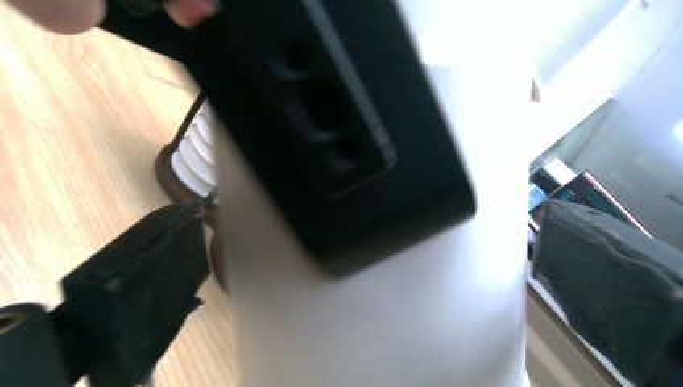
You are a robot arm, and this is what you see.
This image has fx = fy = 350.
Input: How far off is point (596, 218) from whoever took this picture? [meters] Reply in plain English.
Output: Roughly 0.08 m from the viewpoint.
Input: Compare the depth of point (42, 55) and point (65, 139). Which is farther? Reply in plain English.
Output: The farther one is point (42, 55).
Input: Tell me the distance between the camera and point (572, 152). [meters] Reply in plain English.
Output: 4.76 m from the camera.
Input: What's the depth to point (648, 208)? [meters] Reply in plain English.
Output: Close to 4.75 m.
Input: Find the distance between point (640, 105) and the camera. [meters] Reply in plain English.
Output: 3.85 m.
Input: What's the distance from my viewpoint to point (588, 107)? [meters] Reply in plain English.
Output: Maybe 4.27 m.
Input: how far point (42, 55) from point (640, 105)
[meters] Reply in plain English.
Output: Somewhere around 5.11 m.
Input: Give an estimate of the distance between point (572, 152) and point (65, 139). [meters] Reply in plain English.
Output: Around 5.66 m, point to point.
